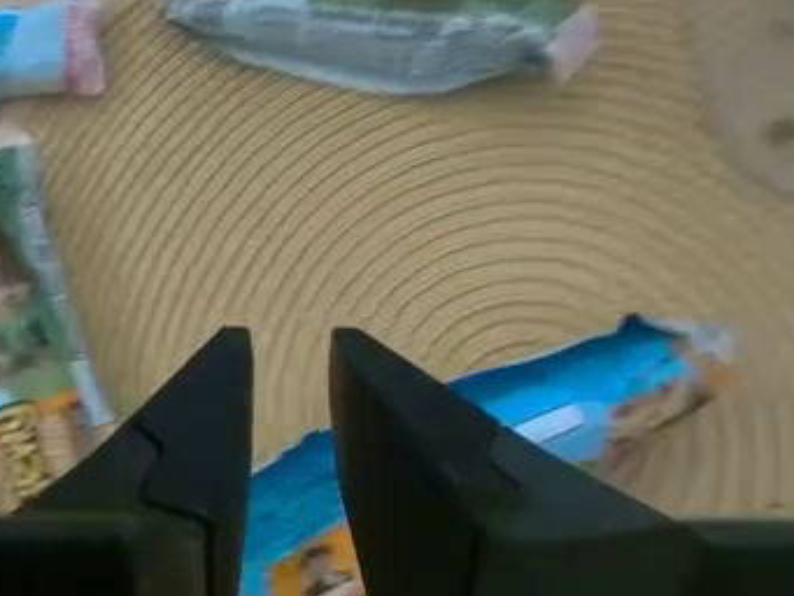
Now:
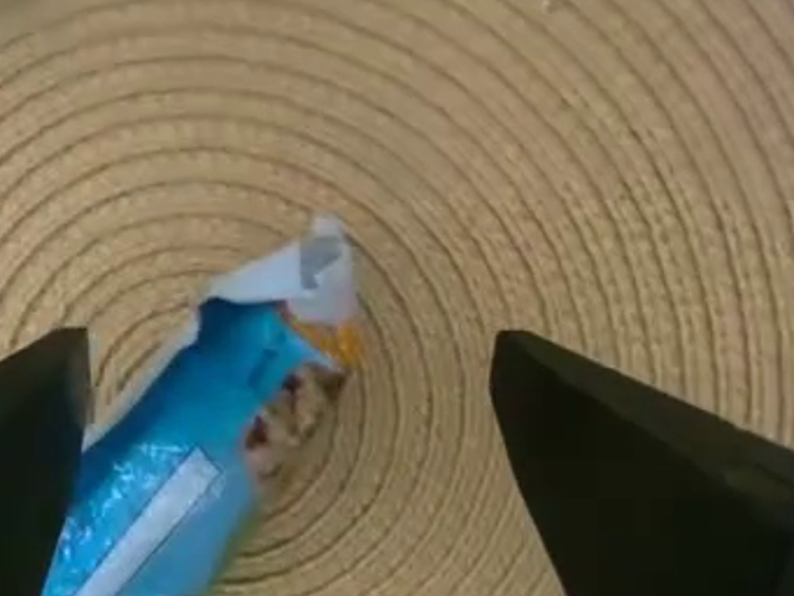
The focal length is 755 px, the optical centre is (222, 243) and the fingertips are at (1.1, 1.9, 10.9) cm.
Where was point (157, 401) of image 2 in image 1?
[555, 363]
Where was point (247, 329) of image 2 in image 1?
[642, 346]
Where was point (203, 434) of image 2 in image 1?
[583, 395]
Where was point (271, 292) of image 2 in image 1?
[680, 328]
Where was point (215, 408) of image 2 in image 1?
[597, 385]
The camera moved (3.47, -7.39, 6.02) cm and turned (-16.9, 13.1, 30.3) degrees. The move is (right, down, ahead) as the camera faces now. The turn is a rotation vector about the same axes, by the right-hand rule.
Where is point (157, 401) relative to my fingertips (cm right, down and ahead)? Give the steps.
In image 1: (555, 363)
Lens distortion: small
Corrected for the turn = (555, 363) rotated by (16.9, -13.1, -30.3) degrees = (334, 14)
Shift in y = 14 - 401 = -387 px
Pixels from centre = 14 - 243 = -229 px
Depth = (focal length * move down - pixels from centre * move ahead) / shift = (755 * (-7.39) - (-229) * 6.02) / (-387) = (-5579.45 - (-1378.58)) / (-387) = -4200.87 / (-387) = 10.9 cm
Right of the camera = (x - centre x) * depth / focal length = (157 - 222) * 10.9 / 755 = -0.9 cm
Down from the camera = (y - centre y) * depth / focal length = (401 - 243) * 10.9 / 755 = 2.3 cm
Offset = (right, down, depth) - fingertips = (-0.9, 2.3, 10.9) - (1.1, 1.9, 10.9) = (-2.0, 0.4, 0.0) cm
Between the fingers? yes
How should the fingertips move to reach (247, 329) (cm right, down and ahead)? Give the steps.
In image 1: (642, 346)
Lens distortion: small
Corrected for the turn = (642, 346) rotated by (16.9, -13.1, -30.3) degrees = (395, -41)
Shift in y = -41 - 329 = -370 px
Pixels from centre = -41 - 243 = -284 px
Depth = (focal length * move down - pixels from centre * move ahead) / shift = (755 * (-7.39) - (-284) * 6.02) / (-370) = (-5579.45 - (-1709.68)) / (-370) = -3869.77 / (-370) = 10.5 cm
Right of the camera = (x - centre x) * depth / focal length = (247 - 222) * 10.5 / 755 = 0.3 cm
Down from the camera = (y - centre y) * depth / focal length = (329 - 243) * 10.5 / 755 = 1.2 cm
Offset = (right, down, depth) - fingertips = (0.3, 1.2, 10.5) - (1.1, 1.9, 10.9) = (-0.8, -0.7, -0.4) cm
Between the fingers? yes
